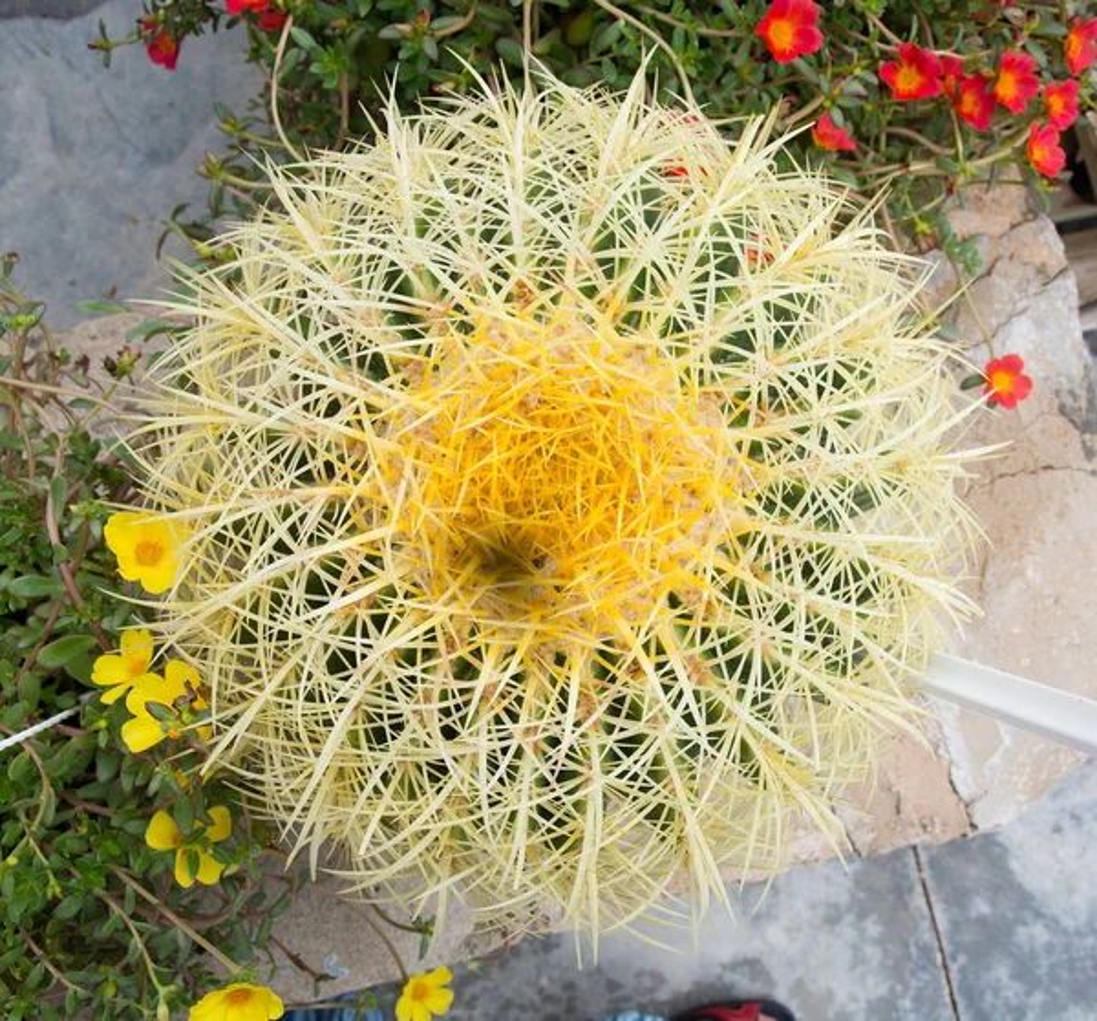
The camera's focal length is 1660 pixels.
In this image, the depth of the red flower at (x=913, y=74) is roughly 85.7 centimetres.
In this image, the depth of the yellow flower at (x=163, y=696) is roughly 68.2 centimetres.
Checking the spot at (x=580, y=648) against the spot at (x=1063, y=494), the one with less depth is the spot at (x=580, y=648).
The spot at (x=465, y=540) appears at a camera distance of 61.2 centimetres.
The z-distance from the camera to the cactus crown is 60.0 centimetres.
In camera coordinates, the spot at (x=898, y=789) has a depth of 100.9 centimetres.
